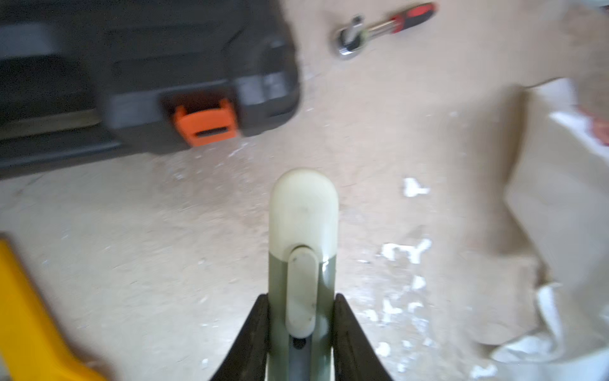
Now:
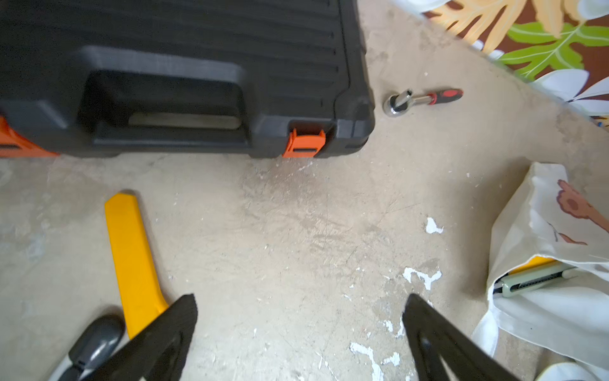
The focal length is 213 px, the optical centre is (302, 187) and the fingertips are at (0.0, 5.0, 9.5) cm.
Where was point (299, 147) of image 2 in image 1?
[199, 130]
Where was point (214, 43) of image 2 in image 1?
out of view
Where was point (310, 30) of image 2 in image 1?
out of view
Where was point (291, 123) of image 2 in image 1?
[164, 99]
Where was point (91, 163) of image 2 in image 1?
out of view
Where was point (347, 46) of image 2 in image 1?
out of view
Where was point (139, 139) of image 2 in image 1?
out of view
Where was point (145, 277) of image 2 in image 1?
[34, 338]
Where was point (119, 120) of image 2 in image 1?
out of view
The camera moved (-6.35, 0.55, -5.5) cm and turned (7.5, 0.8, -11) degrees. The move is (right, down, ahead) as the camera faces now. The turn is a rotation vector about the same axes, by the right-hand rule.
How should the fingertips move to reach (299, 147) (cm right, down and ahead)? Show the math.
Same point in image 1: (199, 130)
Lens distortion: small
Without the rotation = (199, 130) rotated by (-7.5, -0.8, 11) degrees = (208, 140)
Parallax in x = 208 − 299 = -91 px
Pixels from centre = 208 − 302 = -94 px
Depth = (focal length × move right − pixels from centre × move ahead) ÷ parallax = (213 × (-6.35) − (-94) × (-5.5)) ÷ (-91) = (-1352.55 − 517) ÷ (-91) = -1869.55 ÷ (-91) = 20.5 cm
Right of the camera ≈ -0.3 cm
Down from the camera ≈ -3.6 cm
Offset = (right, down, depth) − fingertips = (-0.3, -3.6, 20.5) − (0.0, 5.0, 9.5) = (-0.3, -8.6, 11.0) cm
Would the fingertips close on that exact spot? no
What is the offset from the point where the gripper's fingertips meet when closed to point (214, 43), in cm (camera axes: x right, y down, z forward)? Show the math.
Same point in image 1: out of view, so can't triangulate
Depth ≈ 17.1 cm
Right of the camera ≈ -7.0 cm
Down from the camera ≈ -10.8 cm
Offset = (right, down, depth) − fingertips = (-7.0, -10.8, 17.1) − (0.0, 5.0, 9.5) = (-7.0, -15.8, 7.6) cm
Would the fingertips close on that exact spot? no
